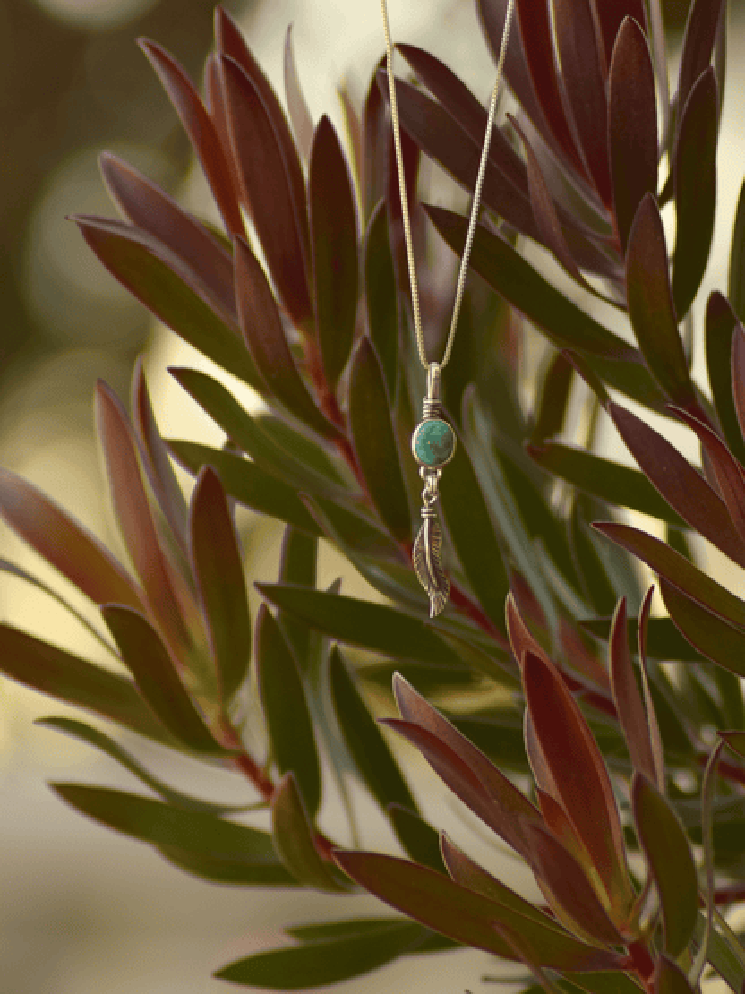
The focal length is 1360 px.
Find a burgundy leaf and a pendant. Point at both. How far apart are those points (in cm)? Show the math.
Burgundy leaf: at (138, 518), depth: about 30.7 cm
Pendant: at (430, 471), depth: about 30.1 cm
Offset in the image plane: about 6.6 cm
Depth offset = 30.7 - 30.1 = 0.6 cm
Distance = sqrt(offset in the image plane^2 + depth offset^2) = sqrt(6.6^2 + 0.6^2) = 6.6 cm
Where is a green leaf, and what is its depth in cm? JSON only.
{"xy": [466, 914], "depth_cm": 23.7}
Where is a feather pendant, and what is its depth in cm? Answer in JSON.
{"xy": [430, 563], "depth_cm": 28.5}
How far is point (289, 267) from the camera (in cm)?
29.4
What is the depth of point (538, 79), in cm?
28.6
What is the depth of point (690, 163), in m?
0.272
